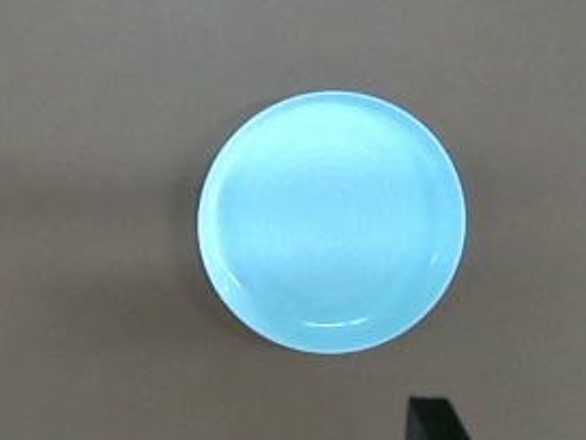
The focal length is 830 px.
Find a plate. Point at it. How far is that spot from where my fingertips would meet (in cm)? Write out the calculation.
Where the fingertips would meet: at (171, 417), depth ≈ 16.4 cm
Plate: at (333, 196), depth ≈ 58.5 cm
Ahead = object depth - fingertip depth = 58.5 - 16.4 = 42.1 cm
Right of the fingertips ≈ 8.6 cm
Down from the fingertips ≈ -0.3 cm
Total distance = √(ahead² + right² + down²) = √(42.1² + 8.6² + (-0.3)²) = 43.0 cm
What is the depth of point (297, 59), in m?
0.582
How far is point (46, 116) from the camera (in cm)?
58.5
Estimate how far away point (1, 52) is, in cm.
58.1
